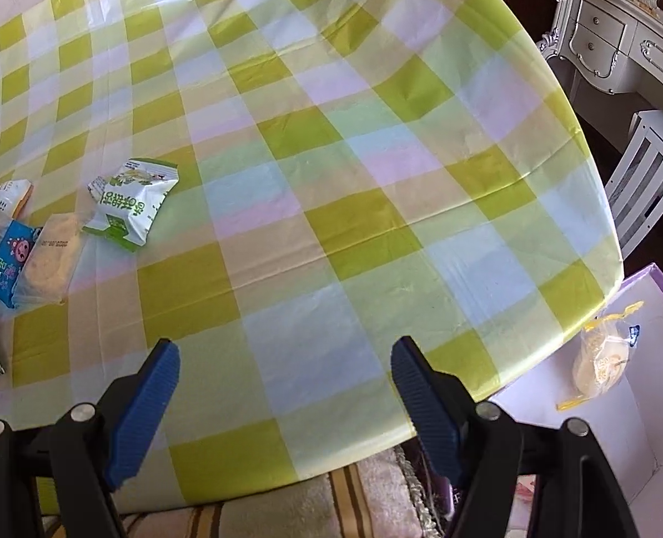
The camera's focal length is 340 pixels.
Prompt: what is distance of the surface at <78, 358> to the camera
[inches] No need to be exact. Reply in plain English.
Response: The camera is separated from the surface at <78, 358> by 6 inches.

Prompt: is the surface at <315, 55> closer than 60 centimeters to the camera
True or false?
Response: true

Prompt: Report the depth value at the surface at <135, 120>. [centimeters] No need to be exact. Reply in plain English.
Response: The distance between the lens and the surface at <135, 120> is 28 centimeters.

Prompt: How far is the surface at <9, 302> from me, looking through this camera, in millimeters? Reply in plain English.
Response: Relative to the camera, the surface at <9, 302> sits at a depth of 163 millimeters.

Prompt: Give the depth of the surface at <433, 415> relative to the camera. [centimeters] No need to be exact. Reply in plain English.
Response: Seen from the camera, the surface at <433, 415> lies at a depth of 8 centimeters.

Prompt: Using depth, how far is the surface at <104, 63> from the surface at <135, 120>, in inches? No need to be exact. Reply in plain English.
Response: distance from the surface at <104, 63> to the surface at <135, 120> is roughly 7 inches

